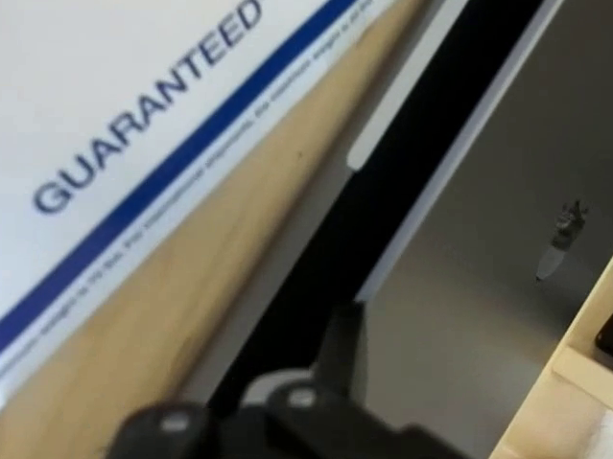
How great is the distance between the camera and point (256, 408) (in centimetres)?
12.1

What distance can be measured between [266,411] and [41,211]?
54 mm

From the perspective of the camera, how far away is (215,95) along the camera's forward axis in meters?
0.15

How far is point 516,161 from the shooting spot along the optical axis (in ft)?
0.70

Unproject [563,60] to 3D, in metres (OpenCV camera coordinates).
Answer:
(0.077, -0.051, 0.202)

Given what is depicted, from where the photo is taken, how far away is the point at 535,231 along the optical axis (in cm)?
25.8

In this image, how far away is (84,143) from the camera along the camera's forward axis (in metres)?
0.13

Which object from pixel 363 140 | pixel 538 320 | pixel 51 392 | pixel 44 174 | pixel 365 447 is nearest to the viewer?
pixel 365 447

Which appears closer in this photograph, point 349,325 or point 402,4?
point 349,325

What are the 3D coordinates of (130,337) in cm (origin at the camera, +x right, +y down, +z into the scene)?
(-3.8, 2.4, 16.5)

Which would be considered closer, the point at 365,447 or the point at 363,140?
the point at 365,447

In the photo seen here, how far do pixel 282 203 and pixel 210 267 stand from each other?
23 mm

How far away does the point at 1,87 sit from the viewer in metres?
0.12

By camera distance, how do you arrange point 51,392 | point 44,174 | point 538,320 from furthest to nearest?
point 538,320
point 51,392
point 44,174

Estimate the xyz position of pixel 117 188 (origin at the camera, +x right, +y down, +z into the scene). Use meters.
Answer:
(-0.035, -0.008, 0.141)

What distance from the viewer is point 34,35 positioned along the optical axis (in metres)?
0.12

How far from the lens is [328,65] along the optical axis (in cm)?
16.4

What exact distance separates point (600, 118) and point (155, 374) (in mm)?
181

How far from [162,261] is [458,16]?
0.09m

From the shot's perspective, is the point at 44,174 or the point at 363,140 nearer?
the point at 44,174

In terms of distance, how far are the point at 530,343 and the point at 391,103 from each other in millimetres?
198

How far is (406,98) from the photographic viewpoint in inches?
6.88
